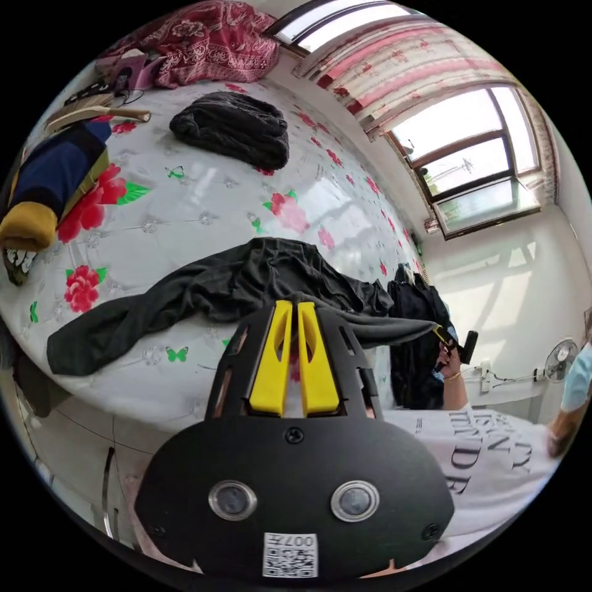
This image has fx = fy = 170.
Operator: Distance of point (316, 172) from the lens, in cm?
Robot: Its depth is about 71.3 centimetres.
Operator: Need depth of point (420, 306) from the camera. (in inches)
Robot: Point (420, 306) sits about 36.8 inches away.
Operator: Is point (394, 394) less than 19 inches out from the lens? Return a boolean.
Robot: false
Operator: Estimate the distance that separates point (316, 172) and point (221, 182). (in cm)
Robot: About 54.4 centimetres apart.
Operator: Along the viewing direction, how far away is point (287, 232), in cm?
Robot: Around 49.4 centimetres.
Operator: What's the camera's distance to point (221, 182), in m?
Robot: It's roughly 0.378 metres from the lens.
